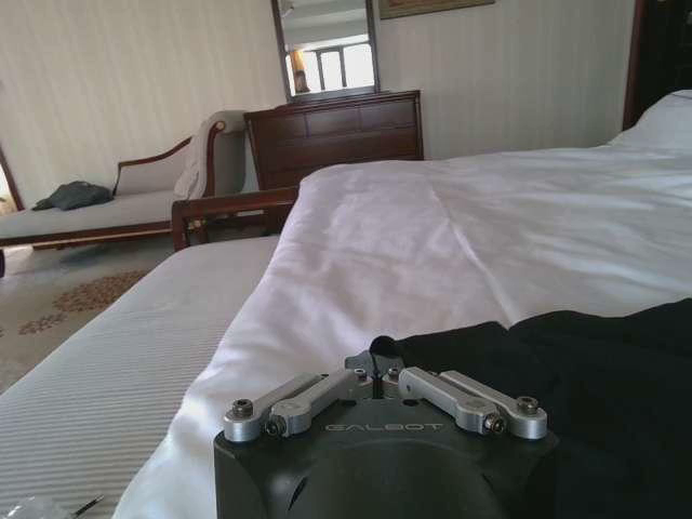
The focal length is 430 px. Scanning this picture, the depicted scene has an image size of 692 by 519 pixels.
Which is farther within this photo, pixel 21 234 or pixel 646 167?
pixel 21 234

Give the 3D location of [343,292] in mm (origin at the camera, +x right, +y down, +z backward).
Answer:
(-6, 31, -492)

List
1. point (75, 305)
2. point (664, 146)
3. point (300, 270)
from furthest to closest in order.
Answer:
point (75, 305) > point (664, 146) > point (300, 270)

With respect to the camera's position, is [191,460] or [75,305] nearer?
[191,460]

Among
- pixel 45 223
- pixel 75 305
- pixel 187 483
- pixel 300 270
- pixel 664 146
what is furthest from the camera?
pixel 45 223

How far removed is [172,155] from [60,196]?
0.821 meters

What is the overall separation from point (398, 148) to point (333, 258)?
7.818 feet

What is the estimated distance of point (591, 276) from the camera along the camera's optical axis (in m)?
0.460

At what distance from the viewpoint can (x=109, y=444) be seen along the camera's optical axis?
55.3cm

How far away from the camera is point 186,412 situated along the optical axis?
0.340m

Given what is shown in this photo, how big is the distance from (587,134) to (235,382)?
3613 millimetres

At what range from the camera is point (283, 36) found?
3.009 meters

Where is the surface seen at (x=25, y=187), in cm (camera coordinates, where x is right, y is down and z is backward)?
(-262.2, -63.7, -343.3)

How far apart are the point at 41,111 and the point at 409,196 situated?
11.701 feet

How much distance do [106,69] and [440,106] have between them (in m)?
2.496

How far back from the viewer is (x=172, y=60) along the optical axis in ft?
10.191

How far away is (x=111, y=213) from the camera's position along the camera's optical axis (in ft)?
9.158

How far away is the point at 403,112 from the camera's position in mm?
2773

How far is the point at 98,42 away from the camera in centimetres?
307.4

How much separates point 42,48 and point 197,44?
1.136 meters

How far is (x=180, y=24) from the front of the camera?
3.026 metres

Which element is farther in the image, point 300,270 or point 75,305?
point 75,305

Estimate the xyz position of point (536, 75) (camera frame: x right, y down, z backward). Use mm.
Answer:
(1375, -1392, -3087)
